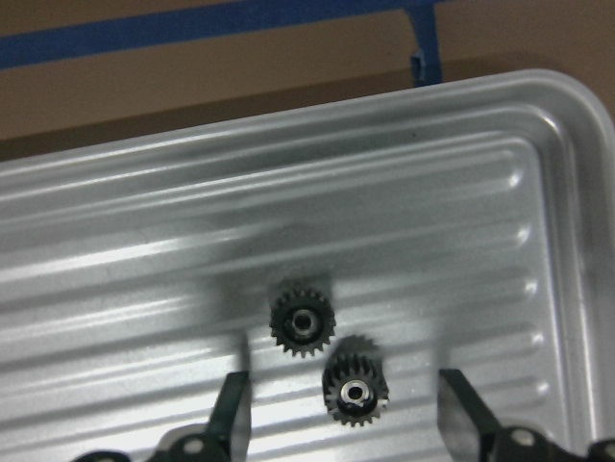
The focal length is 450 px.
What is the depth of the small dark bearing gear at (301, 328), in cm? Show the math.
Physical size: about 1.9 cm
Endpoints: (300, 352), (305, 290)
Size in the image = sqrt((305 - 300)^2 + (352 - 290)^2) = 62 px
Distance = focal length * physical size / size in the image = 450 * 1.9 / 62 = 13.8 cm
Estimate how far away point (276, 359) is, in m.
0.153
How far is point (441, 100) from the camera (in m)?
0.142
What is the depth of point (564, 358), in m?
0.159
